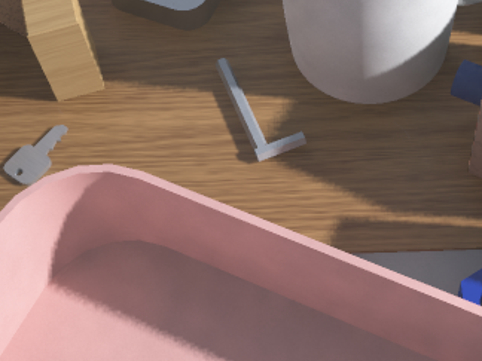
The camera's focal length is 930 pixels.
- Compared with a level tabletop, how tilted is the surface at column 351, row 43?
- 88 deg
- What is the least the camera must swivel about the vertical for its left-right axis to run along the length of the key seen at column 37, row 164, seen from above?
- 53 deg
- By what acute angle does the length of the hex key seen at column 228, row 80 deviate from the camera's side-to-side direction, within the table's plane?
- 69 deg
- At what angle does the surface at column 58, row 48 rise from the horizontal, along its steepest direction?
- 90 deg
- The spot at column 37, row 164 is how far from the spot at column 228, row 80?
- 10.3cm
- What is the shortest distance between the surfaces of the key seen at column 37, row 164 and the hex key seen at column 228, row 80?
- 8.2cm
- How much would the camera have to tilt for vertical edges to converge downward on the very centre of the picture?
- 30 deg
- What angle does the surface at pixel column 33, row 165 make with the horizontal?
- 1 deg
